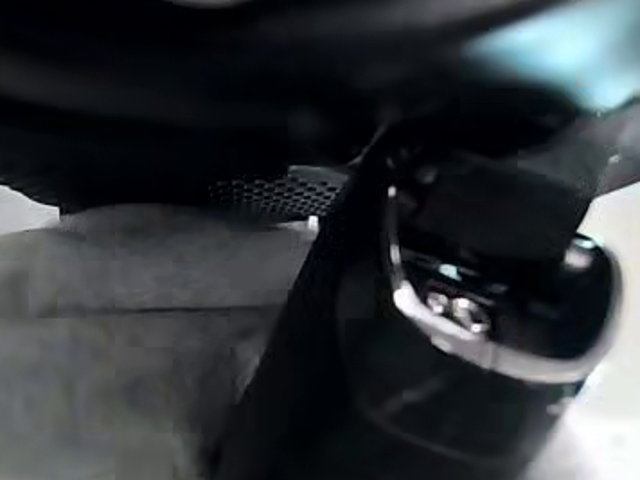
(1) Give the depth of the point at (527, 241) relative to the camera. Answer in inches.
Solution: Looks like 2.8 in.
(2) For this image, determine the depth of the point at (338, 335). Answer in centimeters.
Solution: Looks like 6.7 cm.
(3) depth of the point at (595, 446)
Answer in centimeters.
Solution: Its depth is about 8.7 cm.
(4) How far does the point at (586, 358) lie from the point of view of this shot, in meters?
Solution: Roughly 0.066 m from the viewpoint.
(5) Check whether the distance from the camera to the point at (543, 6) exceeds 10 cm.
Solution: no
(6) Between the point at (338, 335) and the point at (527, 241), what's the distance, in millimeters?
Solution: It comes to 26 mm.
